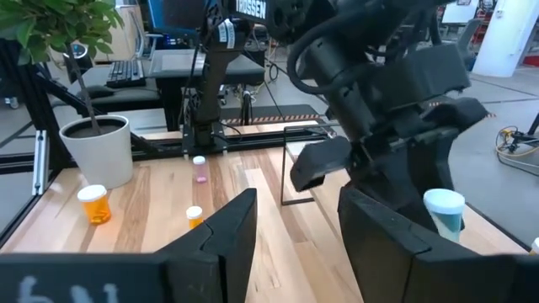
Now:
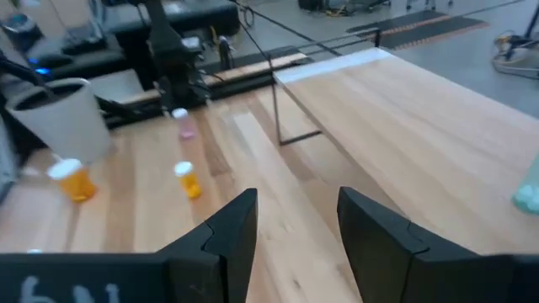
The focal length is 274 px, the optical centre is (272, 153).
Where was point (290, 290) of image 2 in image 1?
out of view
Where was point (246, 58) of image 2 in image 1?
[263, 109]
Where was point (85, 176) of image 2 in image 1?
[105, 201]
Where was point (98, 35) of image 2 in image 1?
[140, 74]
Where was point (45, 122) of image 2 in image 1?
[85, 149]
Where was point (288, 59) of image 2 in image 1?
[302, 124]
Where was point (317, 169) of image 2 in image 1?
[310, 233]
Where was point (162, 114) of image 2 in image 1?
[182, 156]
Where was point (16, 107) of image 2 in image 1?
[64, 132]
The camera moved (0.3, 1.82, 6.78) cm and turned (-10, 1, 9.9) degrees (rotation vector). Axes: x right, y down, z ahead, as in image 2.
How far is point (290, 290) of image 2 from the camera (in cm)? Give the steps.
Match in image 1: out of view, so can't triangulate
Depth by eye ≈ 31.5 cm
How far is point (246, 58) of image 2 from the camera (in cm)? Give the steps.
Match in image 1: (263, 109)
Lens distortion: small
With the camera's turn undone = (263, 109) rotated by (10, -1, -9.9) degrees = (246, 61)
Disparity in y = 61 − 58 = 3 px, too small to triangulate
Depth by eye ≈ 330.1 cm
